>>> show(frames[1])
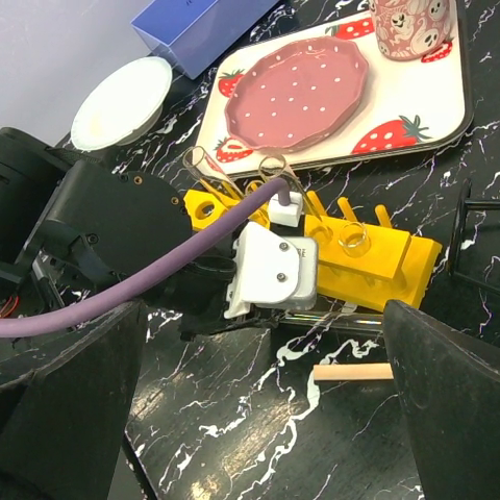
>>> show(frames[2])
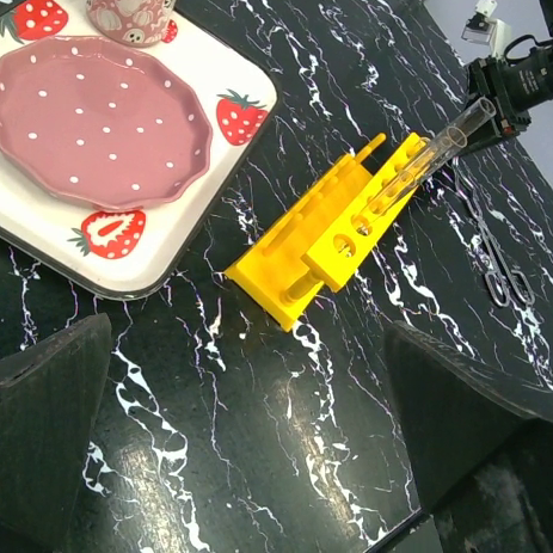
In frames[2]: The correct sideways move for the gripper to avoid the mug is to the right.
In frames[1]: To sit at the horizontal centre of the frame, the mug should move left.
